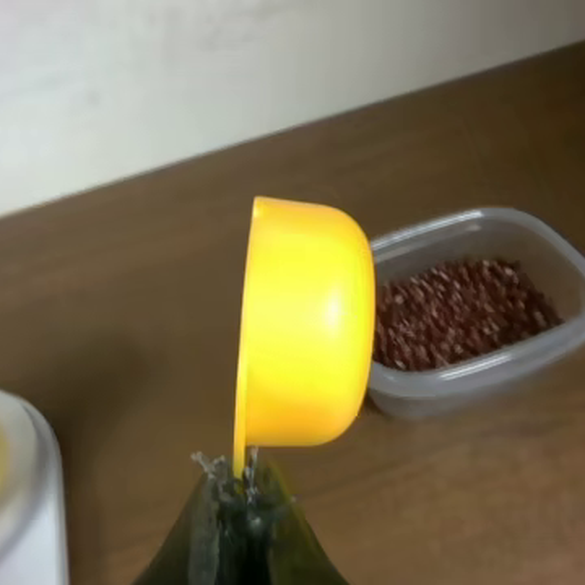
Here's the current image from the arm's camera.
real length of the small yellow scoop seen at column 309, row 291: 1.8 in
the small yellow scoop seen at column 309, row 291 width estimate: 1.0 in
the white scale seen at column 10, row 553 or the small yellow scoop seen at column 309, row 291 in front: the small yellow scoop
